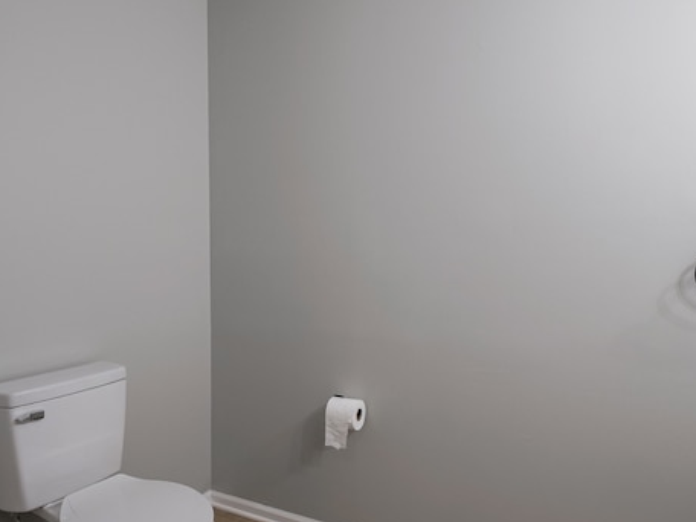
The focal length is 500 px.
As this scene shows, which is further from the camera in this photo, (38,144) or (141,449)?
(141,449)

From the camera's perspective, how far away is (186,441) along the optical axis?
2.26 meters

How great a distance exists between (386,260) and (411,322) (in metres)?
0.26

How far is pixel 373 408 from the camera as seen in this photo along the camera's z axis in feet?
6.43

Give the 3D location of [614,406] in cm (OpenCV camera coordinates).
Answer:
(84, 46, 156)

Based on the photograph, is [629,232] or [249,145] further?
[249,145]

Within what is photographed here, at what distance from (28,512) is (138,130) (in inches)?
55.3

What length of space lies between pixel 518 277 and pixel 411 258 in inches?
15.4

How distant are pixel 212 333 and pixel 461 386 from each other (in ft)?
3.94

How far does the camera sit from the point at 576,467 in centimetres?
162

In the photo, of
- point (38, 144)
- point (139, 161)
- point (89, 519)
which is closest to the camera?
point (89, 519)

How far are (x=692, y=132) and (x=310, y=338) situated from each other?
151cm

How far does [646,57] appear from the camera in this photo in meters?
1.50

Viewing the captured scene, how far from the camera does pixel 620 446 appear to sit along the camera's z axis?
1.56 metres

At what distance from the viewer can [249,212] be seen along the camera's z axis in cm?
223

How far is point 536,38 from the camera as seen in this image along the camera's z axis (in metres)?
1.65

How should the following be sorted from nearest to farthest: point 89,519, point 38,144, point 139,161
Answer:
point 89,519
point 38,144
point 139,161

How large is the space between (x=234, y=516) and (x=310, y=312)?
1034 millimetres

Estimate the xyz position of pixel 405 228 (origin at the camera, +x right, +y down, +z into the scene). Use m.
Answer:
(0.22, -0.12, 1.88)

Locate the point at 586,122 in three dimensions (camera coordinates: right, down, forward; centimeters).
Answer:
(77, -44, 159)

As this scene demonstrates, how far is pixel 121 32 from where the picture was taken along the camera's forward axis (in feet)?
6.42

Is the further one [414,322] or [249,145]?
[249,145]

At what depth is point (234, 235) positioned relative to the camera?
228 cm
